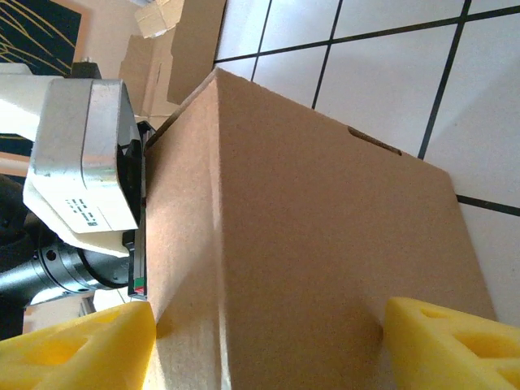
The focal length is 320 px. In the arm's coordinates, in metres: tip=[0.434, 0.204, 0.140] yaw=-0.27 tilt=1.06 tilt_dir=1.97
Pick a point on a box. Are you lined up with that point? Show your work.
Box: pixel (309, 244)
Where the gripper would land if it went straight down: (266, 316)
Offset right in the picture: about 0.015 m
Offset up in the picture: about 0.019 m
Picture right, in the arm's axes = (cos(yaw), sin(yaw)) = (cos(-0.27), sin(-0.27)) = (0.964, -0.267)
Picture up, in the arm's axes = (-sin(yaw), cos(yaw)) = (0.267, 0.964)
Move = offset right * picture right + offset up * picture up = 0.015 * (0.964, -0.267) + 0.019 * (0.267, 0.964) = (0.020, 0.014) m
New position = tip + move = (0.434, 0.204) + (0.020, 0.014) = (0.454, 0.218) m
Length of the move = sqrt(0.020^2 + 0.014^2) = 0.024 m
Lined up (within 0.02 m)? 0.024 >= 0.02, so no
